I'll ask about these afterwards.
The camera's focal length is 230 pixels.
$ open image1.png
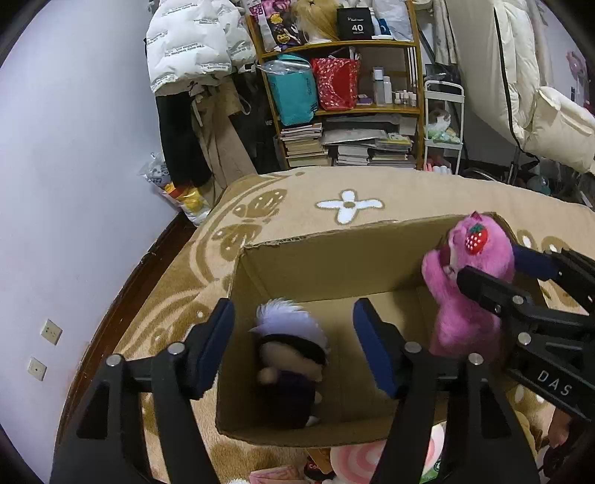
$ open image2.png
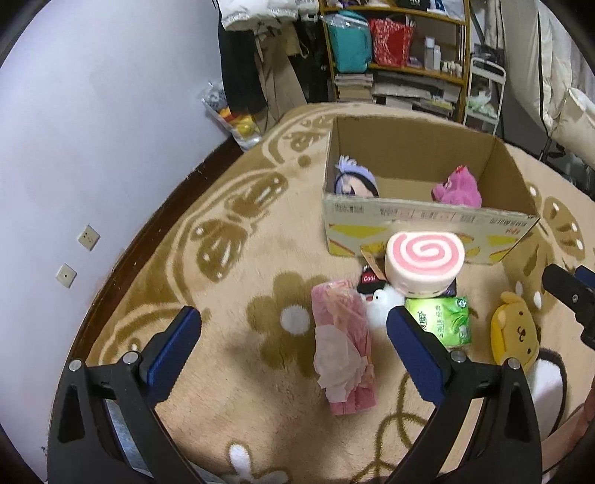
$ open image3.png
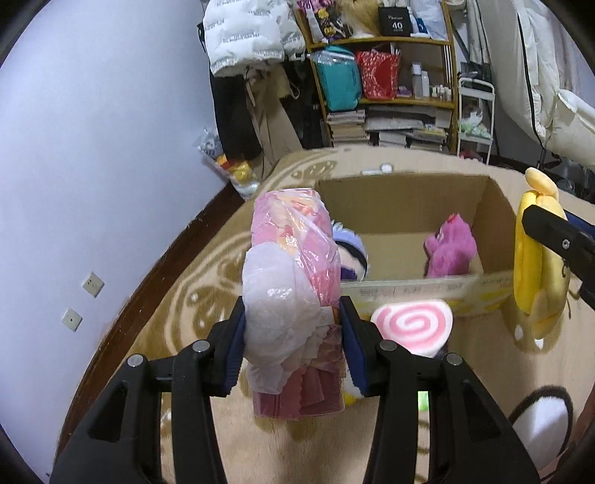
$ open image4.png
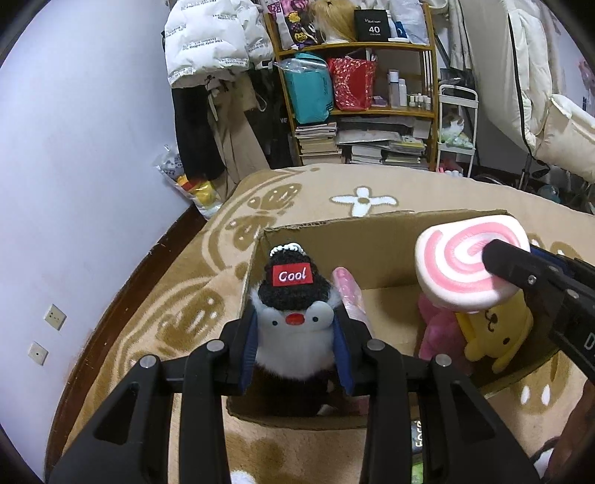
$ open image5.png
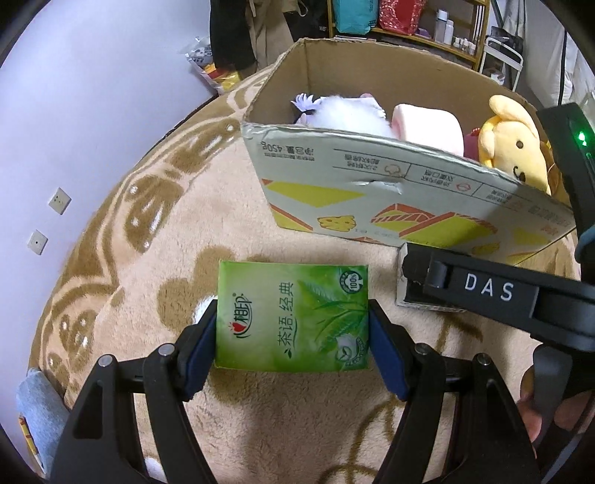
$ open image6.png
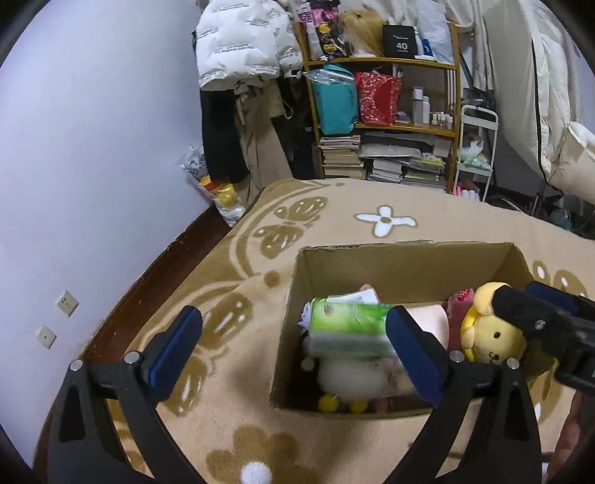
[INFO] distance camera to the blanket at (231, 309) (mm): 310
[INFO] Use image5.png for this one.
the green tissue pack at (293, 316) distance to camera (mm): 98
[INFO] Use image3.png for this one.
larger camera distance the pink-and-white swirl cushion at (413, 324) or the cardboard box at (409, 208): cardboard box
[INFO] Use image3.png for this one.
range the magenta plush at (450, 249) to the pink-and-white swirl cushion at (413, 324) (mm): 122
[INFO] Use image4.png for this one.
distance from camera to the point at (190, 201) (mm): 1227
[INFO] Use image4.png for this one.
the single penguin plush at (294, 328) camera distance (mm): 103
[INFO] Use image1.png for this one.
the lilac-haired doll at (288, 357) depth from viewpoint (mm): 166
